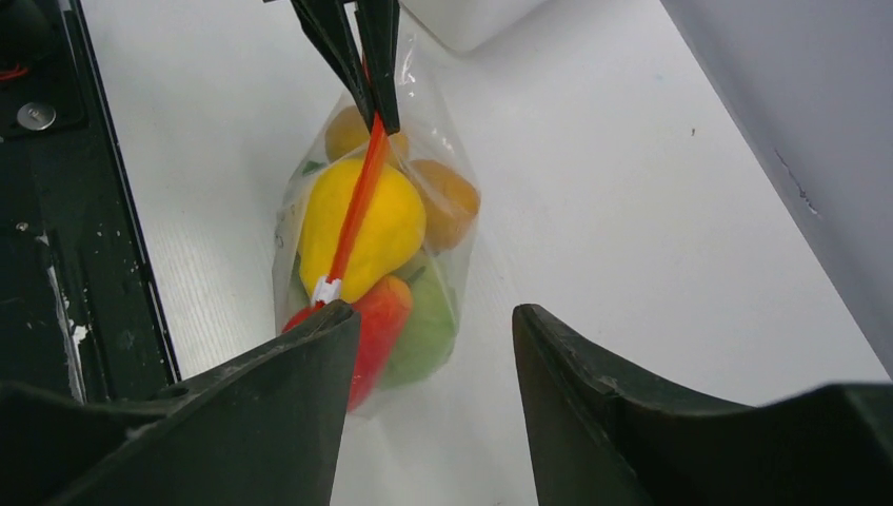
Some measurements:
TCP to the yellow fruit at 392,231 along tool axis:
7.6 cm.
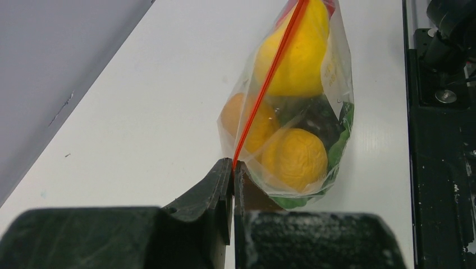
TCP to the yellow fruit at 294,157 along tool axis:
4.2 cm.
